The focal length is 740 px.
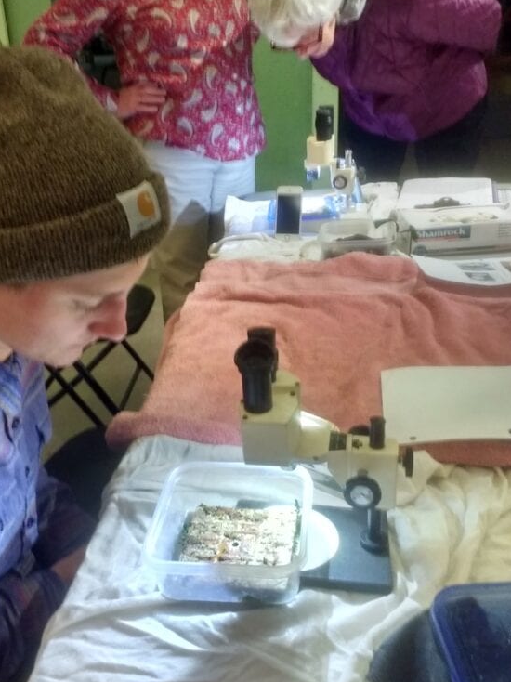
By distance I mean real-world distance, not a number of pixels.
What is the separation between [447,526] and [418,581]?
11 centimetres

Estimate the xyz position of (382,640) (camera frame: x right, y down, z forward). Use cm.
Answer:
(13, 32, 80)

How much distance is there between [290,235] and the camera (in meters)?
1.91

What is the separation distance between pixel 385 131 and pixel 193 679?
1928mm

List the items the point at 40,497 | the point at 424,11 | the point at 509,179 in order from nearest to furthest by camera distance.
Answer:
the point at 40,497 < the point at 424,11 < the point at 509,179

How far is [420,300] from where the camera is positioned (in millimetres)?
1543

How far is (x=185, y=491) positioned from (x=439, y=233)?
106cm

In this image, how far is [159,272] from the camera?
2.40 meters

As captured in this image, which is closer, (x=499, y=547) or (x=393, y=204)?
(x=499, y=547)

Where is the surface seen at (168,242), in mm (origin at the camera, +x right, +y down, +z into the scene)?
(-271, -305, 2286)

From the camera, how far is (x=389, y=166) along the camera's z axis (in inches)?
101

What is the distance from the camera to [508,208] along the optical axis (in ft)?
6.09

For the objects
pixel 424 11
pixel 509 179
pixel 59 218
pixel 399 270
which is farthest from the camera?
pixel 509 179

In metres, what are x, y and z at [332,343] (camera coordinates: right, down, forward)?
(0.14, 0.00, 1.40)

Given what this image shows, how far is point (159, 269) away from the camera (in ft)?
7.80

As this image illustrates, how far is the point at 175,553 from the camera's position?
87cm

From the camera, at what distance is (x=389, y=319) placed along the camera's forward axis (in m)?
1.48

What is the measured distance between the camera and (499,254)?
180cm

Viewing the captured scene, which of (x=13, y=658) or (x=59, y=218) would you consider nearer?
(x=59, y=218)

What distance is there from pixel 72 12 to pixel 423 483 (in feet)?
5.31

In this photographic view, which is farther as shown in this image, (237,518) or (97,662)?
(237,518)

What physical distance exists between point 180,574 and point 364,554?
0.23 meters

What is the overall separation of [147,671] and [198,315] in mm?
814
